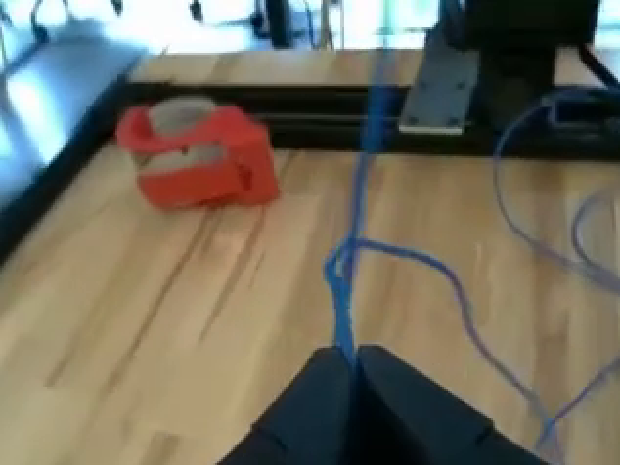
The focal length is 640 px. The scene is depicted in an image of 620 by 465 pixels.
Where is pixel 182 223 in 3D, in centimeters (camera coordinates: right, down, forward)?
(-10.0, -0.6, 49.3)

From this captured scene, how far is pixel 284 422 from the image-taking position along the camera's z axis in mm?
75

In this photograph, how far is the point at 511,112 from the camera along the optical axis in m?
0.483

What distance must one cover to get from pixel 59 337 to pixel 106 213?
13.1cm

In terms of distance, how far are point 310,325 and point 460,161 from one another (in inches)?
7.74

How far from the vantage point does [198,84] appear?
0.624m

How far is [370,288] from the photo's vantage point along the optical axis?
0.415 m

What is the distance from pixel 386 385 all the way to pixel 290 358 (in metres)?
0.298

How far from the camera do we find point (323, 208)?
0.483 m

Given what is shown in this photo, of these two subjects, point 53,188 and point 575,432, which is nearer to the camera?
point 575,432

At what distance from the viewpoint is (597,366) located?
350 mm

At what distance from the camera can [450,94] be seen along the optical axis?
53.5 cm

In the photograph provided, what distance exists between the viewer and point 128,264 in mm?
464

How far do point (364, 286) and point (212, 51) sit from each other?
15.82 inches

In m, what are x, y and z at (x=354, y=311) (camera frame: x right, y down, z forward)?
(0.028, 0.051, 0.402)

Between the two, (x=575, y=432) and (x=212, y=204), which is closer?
(x=575, y=432)

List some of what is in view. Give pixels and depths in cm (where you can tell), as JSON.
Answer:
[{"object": "red tape dispenser", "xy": [200, 153], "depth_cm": 47.1}, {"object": "thin bluish cord", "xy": [356, 204]}]

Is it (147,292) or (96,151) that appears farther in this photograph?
(96,151)
